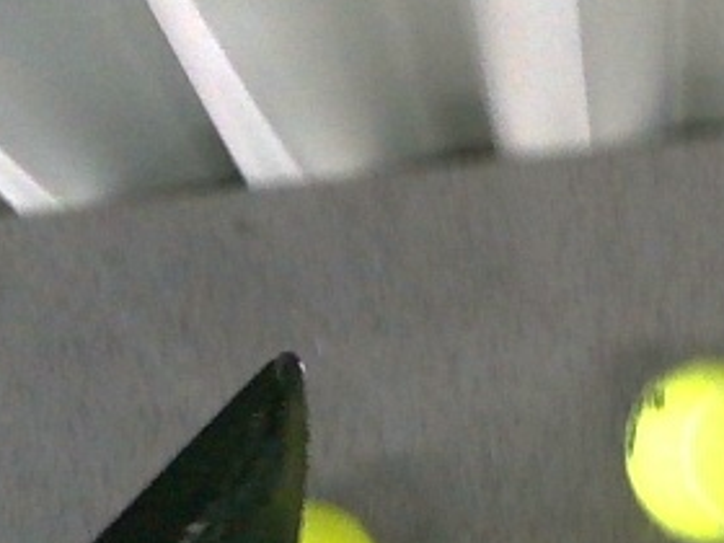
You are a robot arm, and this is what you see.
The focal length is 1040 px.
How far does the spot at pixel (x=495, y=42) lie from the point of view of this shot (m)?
0.454 metres
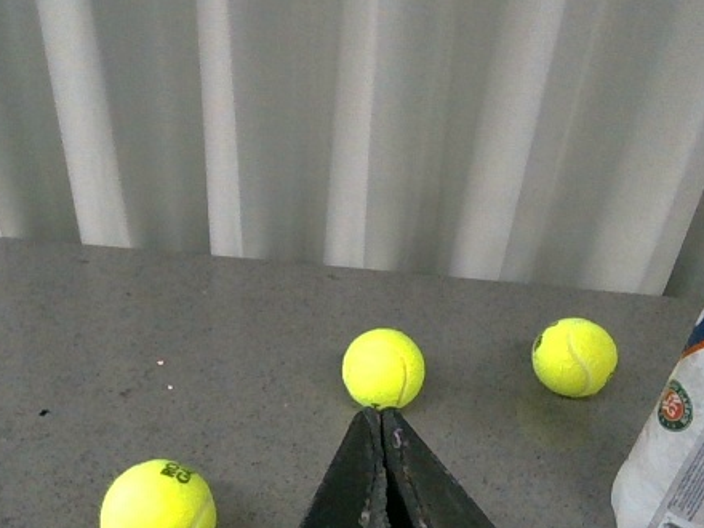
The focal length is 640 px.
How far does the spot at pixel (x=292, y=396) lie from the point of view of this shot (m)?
0.529 metres
